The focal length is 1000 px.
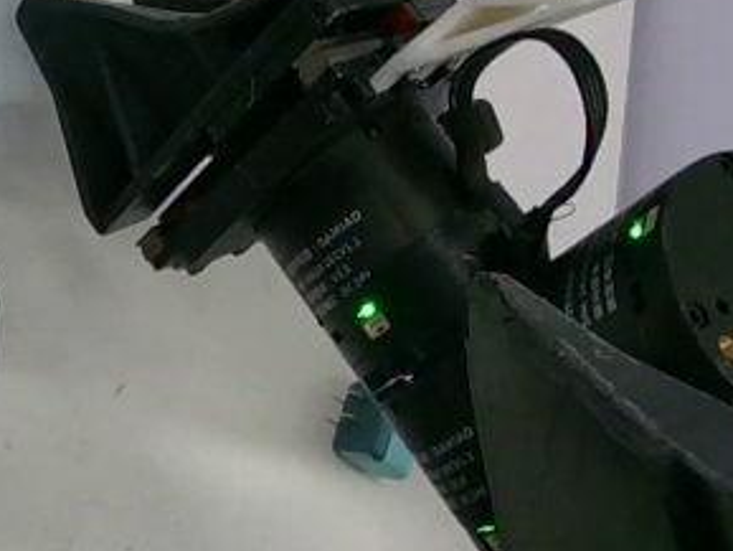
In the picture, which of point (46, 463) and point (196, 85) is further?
point (46, 463)

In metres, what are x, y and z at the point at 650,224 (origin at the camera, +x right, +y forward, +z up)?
(0.052, 0.189, 0.010)

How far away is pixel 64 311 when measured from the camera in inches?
15.47

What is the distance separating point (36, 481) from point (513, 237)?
23.1 centimetres

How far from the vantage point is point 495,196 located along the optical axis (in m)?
0.254

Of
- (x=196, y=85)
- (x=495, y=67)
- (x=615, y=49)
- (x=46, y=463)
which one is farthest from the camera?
(x=615, y=49)

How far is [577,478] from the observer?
10.2 cm

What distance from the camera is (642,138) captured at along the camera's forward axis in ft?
3.377

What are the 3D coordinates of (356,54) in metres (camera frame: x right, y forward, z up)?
(-0.003, 0.229, 0.052)

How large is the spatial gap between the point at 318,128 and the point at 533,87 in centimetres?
57.9

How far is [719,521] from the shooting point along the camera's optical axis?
7.2 centimetres

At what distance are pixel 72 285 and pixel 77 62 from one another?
14.7 centimetres

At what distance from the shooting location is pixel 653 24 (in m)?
1.056

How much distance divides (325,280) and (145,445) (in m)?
0.216

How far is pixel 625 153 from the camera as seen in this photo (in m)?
1.037

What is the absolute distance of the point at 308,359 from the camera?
1.741ft

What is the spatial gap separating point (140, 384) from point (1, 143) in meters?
0.124

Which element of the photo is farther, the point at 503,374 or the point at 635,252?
the point at 635,252

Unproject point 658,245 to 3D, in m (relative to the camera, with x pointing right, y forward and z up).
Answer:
(0.052, 0.184, 0.006)

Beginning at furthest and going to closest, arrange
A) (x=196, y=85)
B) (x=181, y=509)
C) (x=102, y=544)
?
(x=181, y=509)
(x=102, y=544)
(x=196, y=85)

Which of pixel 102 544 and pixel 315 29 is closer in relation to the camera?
pixel 315 29

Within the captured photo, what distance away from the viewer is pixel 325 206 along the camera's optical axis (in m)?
0.243

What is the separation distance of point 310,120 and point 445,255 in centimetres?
4.6
